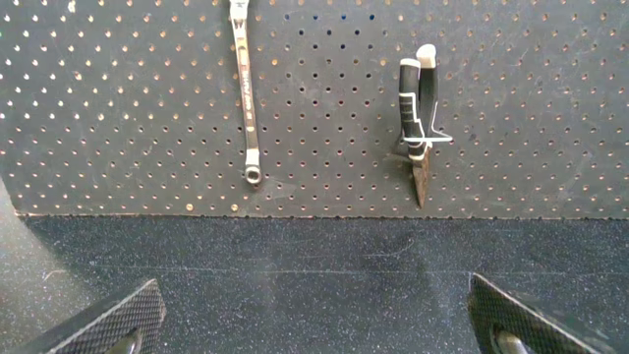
Q: After a 0.2 metres push forward along its pointing axis, is the end effector still shy of the wrench located at <246, 93>?
A: yes
Q: With a tolerance of 0.05 metres, is the gripper pointed at the wrench located at <246, 93>?
A: no
